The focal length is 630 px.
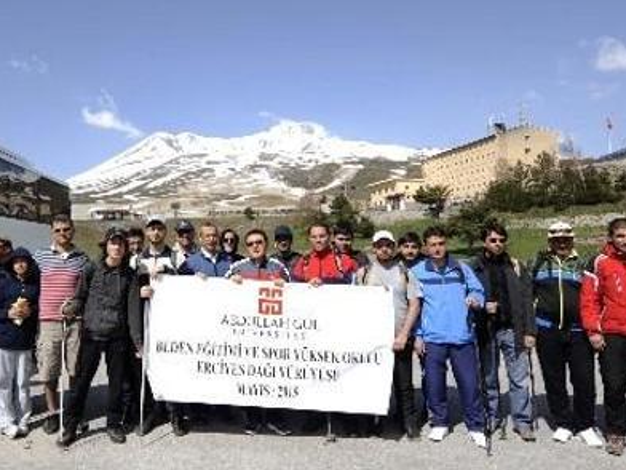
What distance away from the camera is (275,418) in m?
6.64

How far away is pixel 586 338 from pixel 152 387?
415 cm

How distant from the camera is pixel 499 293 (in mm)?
6558

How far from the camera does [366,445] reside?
240 inches

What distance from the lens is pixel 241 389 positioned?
6279 millimetres

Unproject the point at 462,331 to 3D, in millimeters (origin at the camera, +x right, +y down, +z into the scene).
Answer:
(1391, 922, 6354)

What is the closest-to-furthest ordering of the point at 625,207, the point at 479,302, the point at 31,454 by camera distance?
1. the point at 31,454
2. the point at 479,302
3. the point at 625,207

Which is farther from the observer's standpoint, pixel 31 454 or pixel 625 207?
pixel 625 207

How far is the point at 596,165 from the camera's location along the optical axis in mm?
77457

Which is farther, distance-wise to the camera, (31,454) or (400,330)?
(400,330)

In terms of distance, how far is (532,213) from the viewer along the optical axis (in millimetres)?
54328

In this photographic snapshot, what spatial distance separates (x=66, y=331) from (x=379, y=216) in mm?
76994

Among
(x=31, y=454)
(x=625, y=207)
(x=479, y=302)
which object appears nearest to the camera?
(x=31, y=454)

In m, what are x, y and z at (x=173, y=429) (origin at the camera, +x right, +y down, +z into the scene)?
(-1.39, 1.93, 6.14)

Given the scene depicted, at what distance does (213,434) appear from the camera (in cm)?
617

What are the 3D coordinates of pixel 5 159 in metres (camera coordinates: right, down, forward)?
(-6.33, -1.56, 12.14)

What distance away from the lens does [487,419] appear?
6352 mm

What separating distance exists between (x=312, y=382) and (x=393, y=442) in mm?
923

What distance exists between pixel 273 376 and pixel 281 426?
533mm

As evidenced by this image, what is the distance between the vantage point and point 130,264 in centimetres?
608

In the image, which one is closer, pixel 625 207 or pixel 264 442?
pixel 264 442

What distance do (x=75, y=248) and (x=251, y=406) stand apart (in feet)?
7.88

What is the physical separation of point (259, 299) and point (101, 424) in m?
2.10
